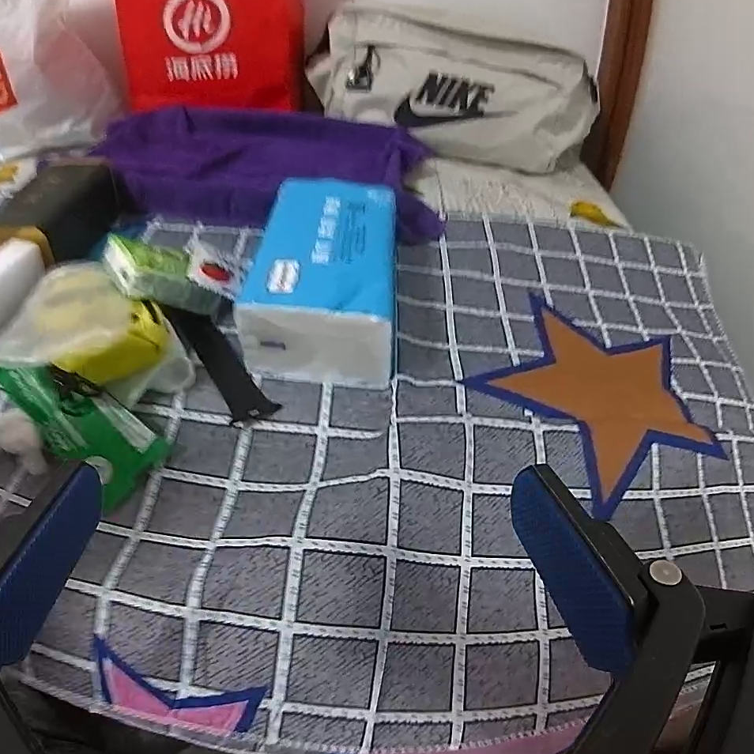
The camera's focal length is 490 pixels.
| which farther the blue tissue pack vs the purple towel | purple towel |
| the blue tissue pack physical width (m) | 0.085 |
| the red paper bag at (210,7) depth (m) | 0.489 |
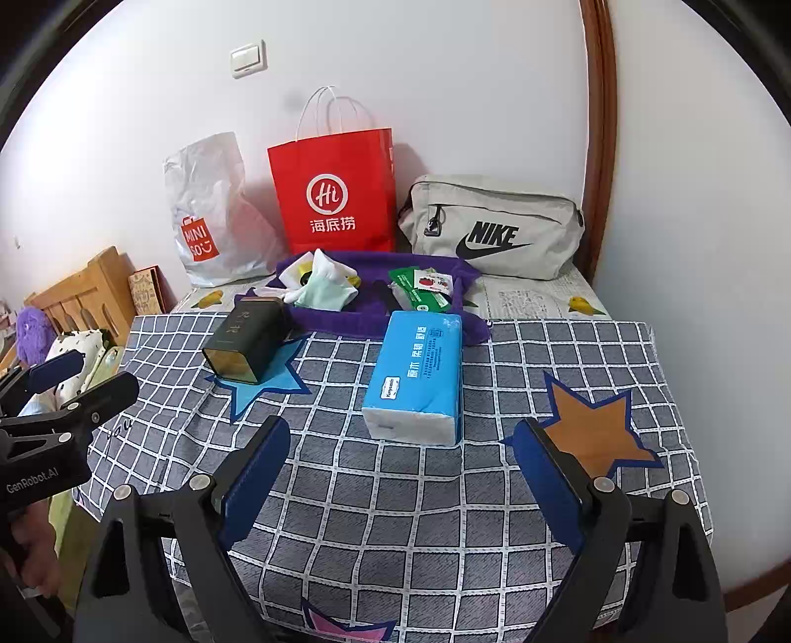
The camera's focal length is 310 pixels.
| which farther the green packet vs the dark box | green packet |
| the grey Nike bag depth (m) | 0.513 |
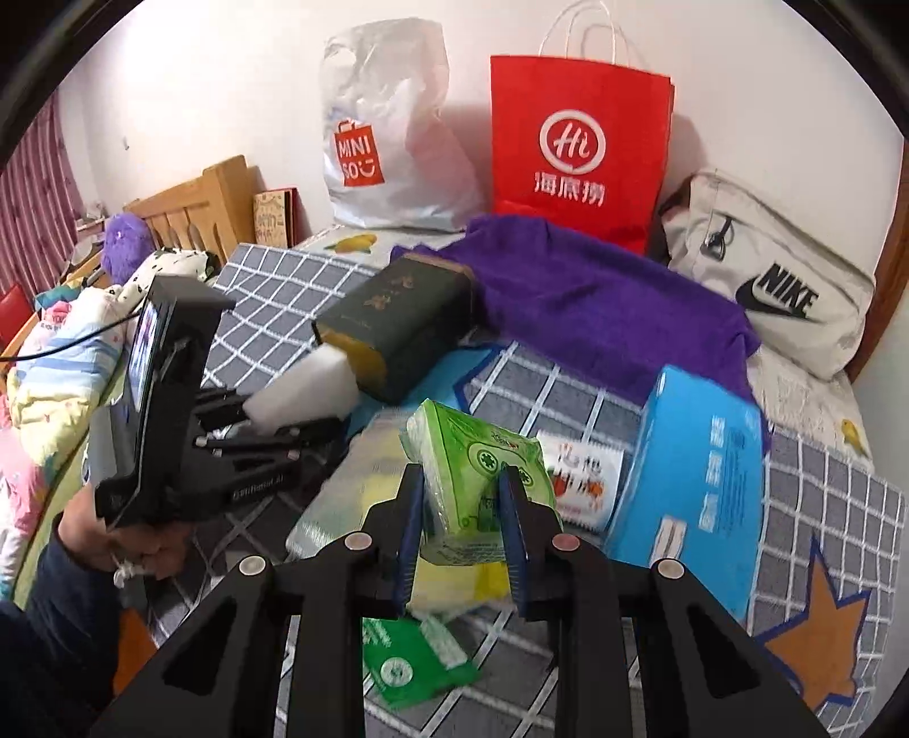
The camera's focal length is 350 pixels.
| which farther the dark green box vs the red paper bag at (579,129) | red paper bag |
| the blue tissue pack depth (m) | 0.144 |
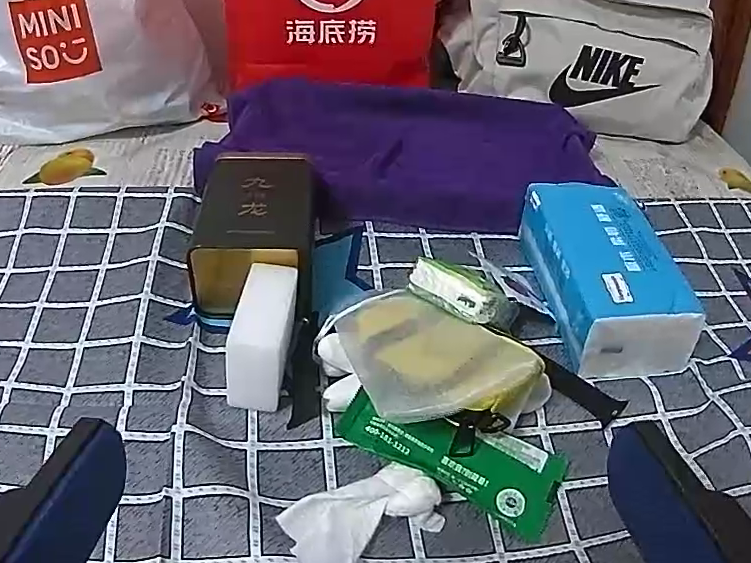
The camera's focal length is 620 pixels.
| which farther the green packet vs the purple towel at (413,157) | purple towel |
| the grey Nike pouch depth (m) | 0.642 |
